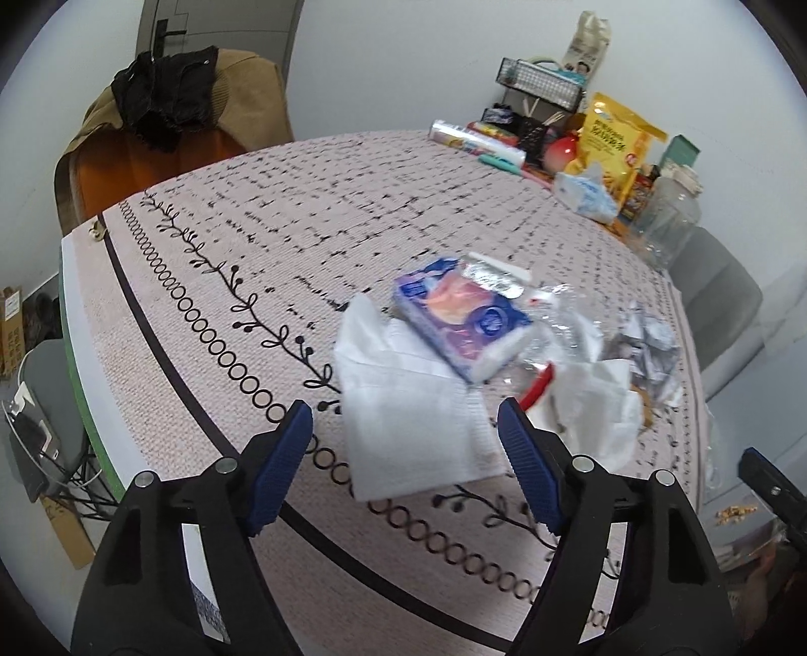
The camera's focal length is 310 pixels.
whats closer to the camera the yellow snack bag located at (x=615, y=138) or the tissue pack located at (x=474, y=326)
the tissue pack
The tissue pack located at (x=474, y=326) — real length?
about 0.07 meters
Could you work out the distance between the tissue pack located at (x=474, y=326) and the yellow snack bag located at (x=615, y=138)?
about 0.74 meters
